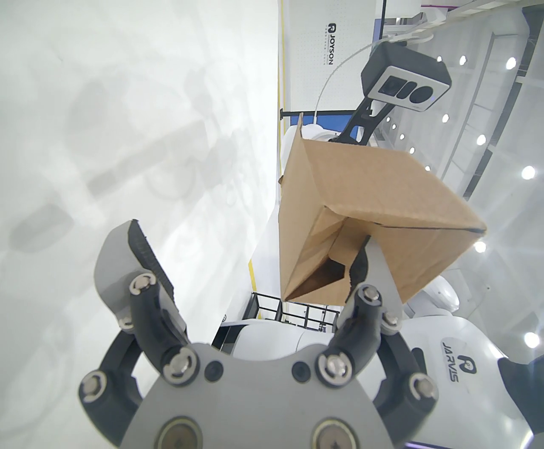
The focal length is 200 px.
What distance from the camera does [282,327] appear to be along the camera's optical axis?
0.591m

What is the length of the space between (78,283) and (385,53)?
0.293 meters

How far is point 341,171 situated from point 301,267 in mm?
56

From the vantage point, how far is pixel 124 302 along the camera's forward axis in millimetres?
74

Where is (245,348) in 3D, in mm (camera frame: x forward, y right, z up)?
(572, -42, -341)

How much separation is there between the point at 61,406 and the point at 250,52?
539 millimetres

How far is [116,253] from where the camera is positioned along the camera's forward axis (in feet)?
0.260

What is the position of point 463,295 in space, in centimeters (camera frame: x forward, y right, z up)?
(354.3, 379.4, -125.1)

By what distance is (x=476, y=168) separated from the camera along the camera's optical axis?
3.526 m

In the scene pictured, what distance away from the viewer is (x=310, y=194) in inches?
3.98

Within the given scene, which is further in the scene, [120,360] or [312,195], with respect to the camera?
[312,195]

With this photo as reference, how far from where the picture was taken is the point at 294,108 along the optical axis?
9.037 ft

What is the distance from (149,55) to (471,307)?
520.3 centimetres

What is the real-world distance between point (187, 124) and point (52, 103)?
0.143 m

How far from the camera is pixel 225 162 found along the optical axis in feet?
1.156

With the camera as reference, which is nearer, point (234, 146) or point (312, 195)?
point (312, 195)

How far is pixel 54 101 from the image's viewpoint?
113mm

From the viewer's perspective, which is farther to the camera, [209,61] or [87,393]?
[209,61]

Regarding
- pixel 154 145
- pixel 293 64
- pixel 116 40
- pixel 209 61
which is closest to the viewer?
pixel 116 40

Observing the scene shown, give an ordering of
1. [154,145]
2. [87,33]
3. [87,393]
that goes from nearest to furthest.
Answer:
[87,393], [87,33], [154,145]

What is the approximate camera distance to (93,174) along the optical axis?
0.146m

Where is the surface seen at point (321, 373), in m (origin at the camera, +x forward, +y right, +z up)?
(0.054, 0.017, -0.040)

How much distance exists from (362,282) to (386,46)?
18.5cm
